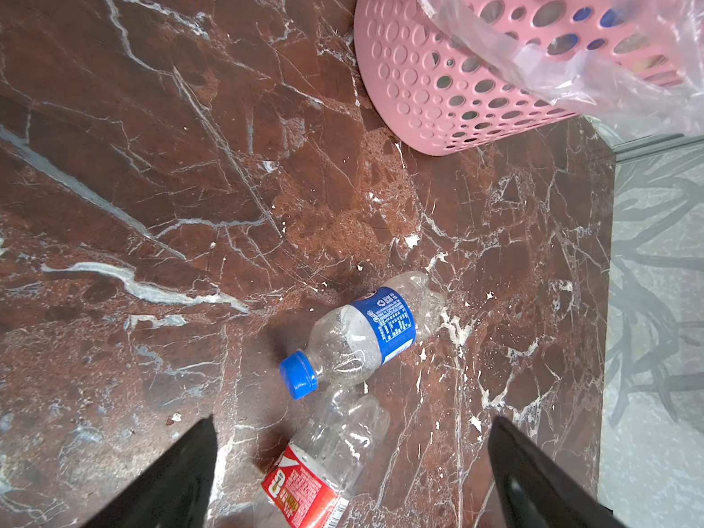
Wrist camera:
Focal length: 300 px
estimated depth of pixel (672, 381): 57.8 cm.
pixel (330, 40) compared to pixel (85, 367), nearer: Pixel (85, 367).
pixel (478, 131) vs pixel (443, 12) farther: Pixel (478, 131).
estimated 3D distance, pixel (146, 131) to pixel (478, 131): 27.4 cm.
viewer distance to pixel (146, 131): 21.7 cm.
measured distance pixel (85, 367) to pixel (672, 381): 88.1 cm.
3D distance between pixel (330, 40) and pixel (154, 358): 30.5 cm.
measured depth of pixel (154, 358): 21.4 cm.
